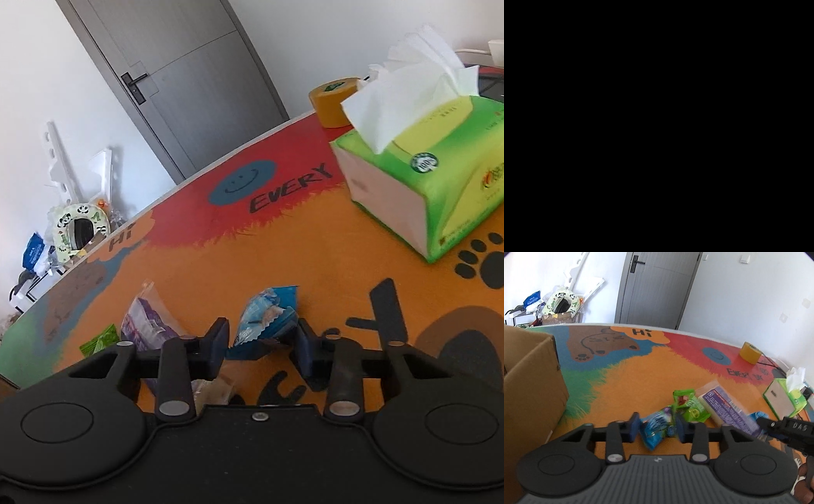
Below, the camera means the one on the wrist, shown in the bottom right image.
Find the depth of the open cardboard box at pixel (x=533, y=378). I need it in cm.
7.8 centimetres
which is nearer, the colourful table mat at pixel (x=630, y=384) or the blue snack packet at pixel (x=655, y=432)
the blue snack packet
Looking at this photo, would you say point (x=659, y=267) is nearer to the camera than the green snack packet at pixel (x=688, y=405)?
no
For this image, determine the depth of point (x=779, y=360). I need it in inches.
22.4 inches
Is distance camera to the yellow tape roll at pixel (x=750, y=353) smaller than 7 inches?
no
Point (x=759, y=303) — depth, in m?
0.673 metres
